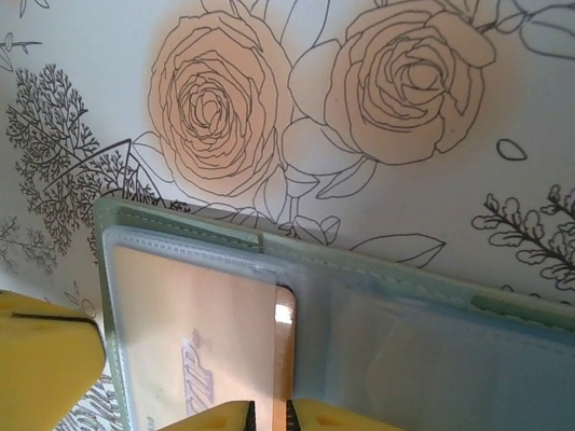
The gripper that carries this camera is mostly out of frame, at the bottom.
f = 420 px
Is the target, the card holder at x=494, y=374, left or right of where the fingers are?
right

